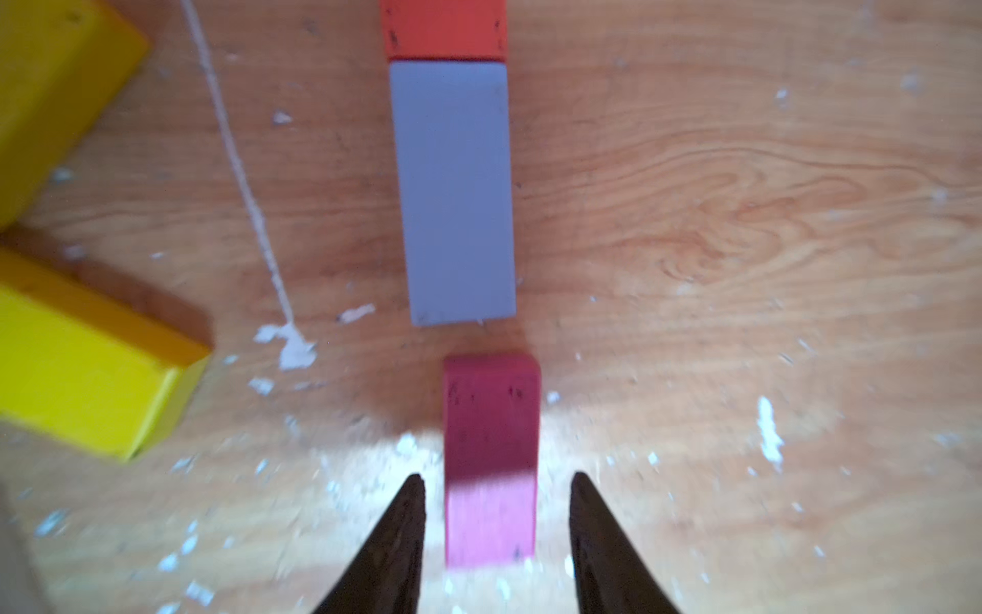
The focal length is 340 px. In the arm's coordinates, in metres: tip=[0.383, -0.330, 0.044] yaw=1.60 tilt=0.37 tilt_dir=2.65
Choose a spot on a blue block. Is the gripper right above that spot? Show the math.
Blue block: at (454, 191)
Spot straight below the gripper: (494, 481)
Offset right in the picture ≈ -0.010 m
Offset up in the picture ≈ 0.076 m
Picture right, in the arm's axes = (cos(yaw), sin(yaw)) = (cos(1.60), sin(1.60)) = (-0.029, 1.000)
Picture up, in the arm's axes = (-sin(yaw), cos(yaw)) = (-1.000, -0.029)
Move = offset right * picture right + offset up * picture up = -0.010 * (-0.029, 1.000) + 0.076 * (-1.000, -0.029) = (-0.076, -0.012) m
Goal = tip + move = (0.383, -0.330) + (-0.076, -0.012) = (0.307, -0.342) m
Distance to move = sqrt((-0.076)^2 + (-0.012)^2) = 0.077 m
Lined up (within 0.02 m)? 0.077 >= 0.02, so no
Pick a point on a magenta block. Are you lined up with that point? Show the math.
Magenta block: at (491, 424)
Spot straight below the gripper: (494, 481)
Offset right in the picture ≈ -0.001 m
Offset up in the picture ≈ 0.016 m
Picture right, in the arm's axes = (cos(yaw), sin(yaw)) = (cos(1.60), sin(1.60)) = (-0.029, 1.000)
Picture up, in the arm's axes = (-sin(yaw), cos(yaw)) = (-1.000, -0.029)
Move = offset right * picture right + offset up * picture up = -0.001 * (-0.029, 1.000) + 0.016 * (-1.000, -0.029) = (-0.016, -0.001) m
Goal = tip + move = (0.383, -0.330) + (-0.016, -0.001) = (0.367, -0.331) m
Distance to move = sqrt((-0.016)^2 + (-0.001)^2) = 0.016 m
Lined up (within 0.02 m)? 0.016 < 0.02, so yes
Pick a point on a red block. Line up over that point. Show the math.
Red block: at (443, 26)
Spot straight below the gripper: (494, 481)
Offset right in the picture ≈ -0.012 m
Offset up in the picture ≈ 0.112 m
Picture right, in the arm's axes = (cos(yaw), sin(yaw)) = (cos(1.60), sin(1.60)) = (-0.029, 1.000)
Picture up, in the arm's axes = (-sin(yaw), cos(yaw)) = (-1.000, -0.029)
Move = offset right * picture right + offset up * picture up = -0.012 * (-0.029, 1.000) + 0.112 * (-1.000, -0.029) = (-0.112, -0.015) m
Goal = tip + move = (0.383, -0.330) + (-0.112, -0.015) = (0.271, -0.345) m
Distance to move = sqrt((-0.112)^2 + (-0.015)^2) = 0.113 m
Already lined up (within 0.02 m)? 0.113 >= 0.02, so no
